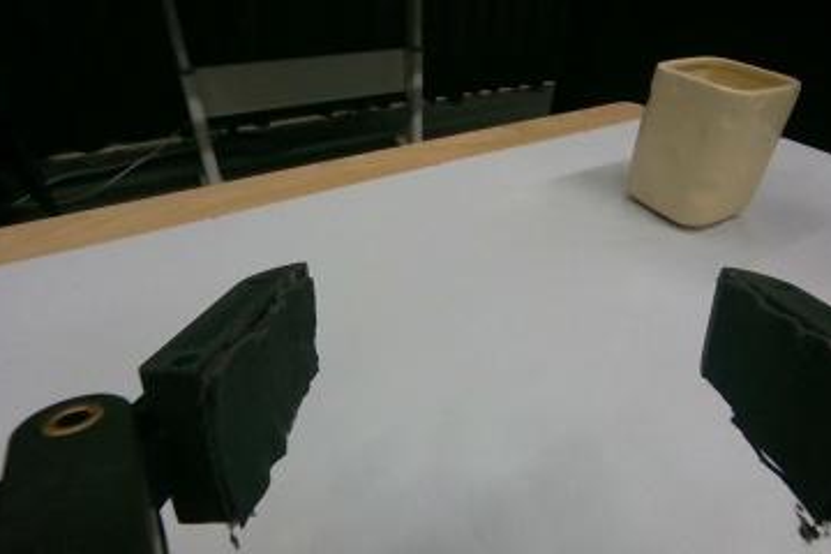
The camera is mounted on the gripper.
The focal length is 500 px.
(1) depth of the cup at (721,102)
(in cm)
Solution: 33.9
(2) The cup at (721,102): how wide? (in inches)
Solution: 3.9
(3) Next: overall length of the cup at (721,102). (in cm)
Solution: 14.0
